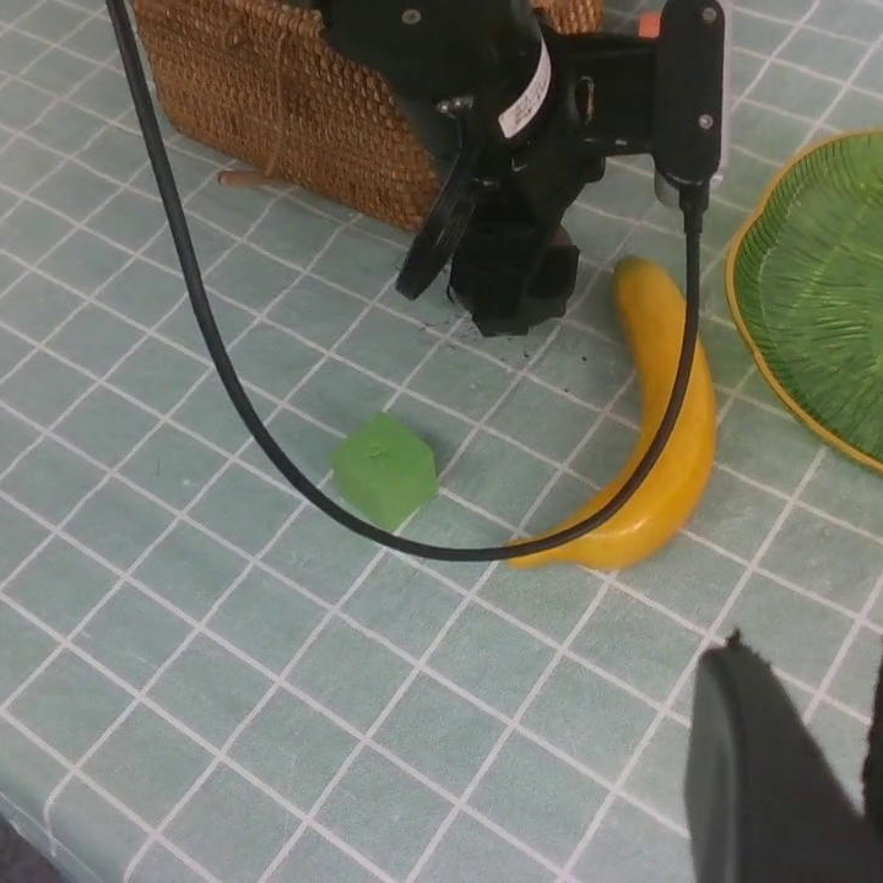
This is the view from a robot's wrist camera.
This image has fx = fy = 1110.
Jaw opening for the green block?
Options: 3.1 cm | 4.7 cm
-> 4.7 cm
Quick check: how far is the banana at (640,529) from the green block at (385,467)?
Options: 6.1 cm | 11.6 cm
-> 11.6 cm
